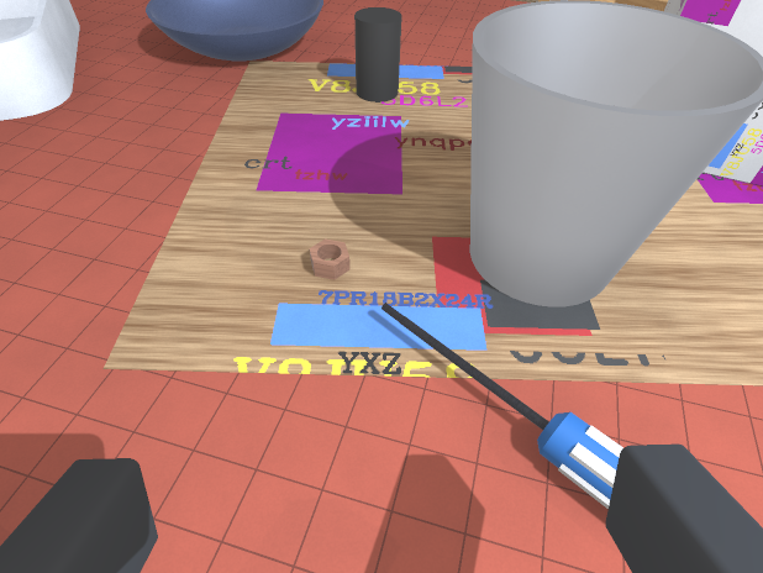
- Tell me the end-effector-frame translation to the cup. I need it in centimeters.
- right: 6.2 centimetres / up: 5.9 centimetres / forward: 6.9 centimetres
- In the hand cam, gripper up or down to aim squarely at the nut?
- up
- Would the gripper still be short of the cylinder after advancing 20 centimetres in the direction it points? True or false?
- true
